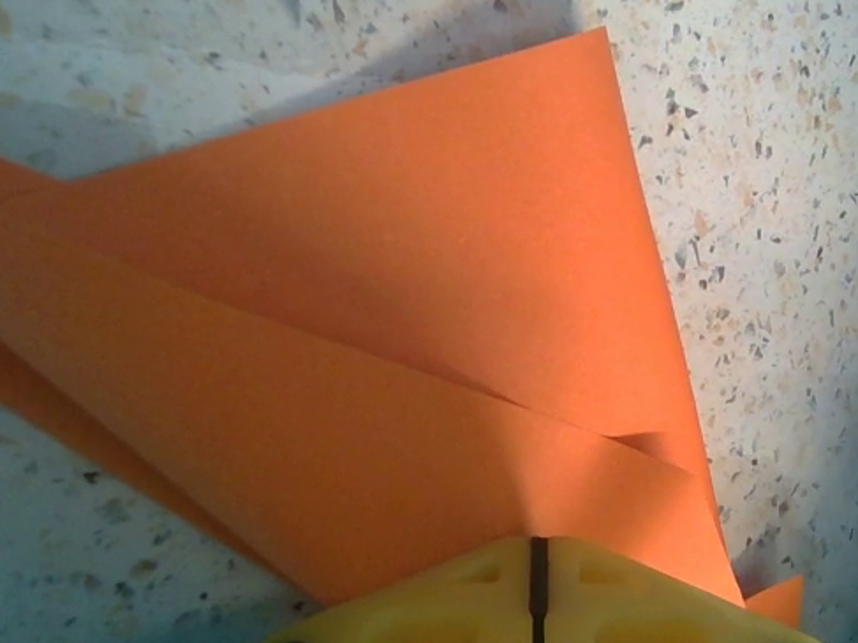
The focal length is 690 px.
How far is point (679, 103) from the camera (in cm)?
10.4
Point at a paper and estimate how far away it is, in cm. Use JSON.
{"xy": [363, 330], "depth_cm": 7.5}
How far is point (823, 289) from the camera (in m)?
0.135
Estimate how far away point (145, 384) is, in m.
0.062
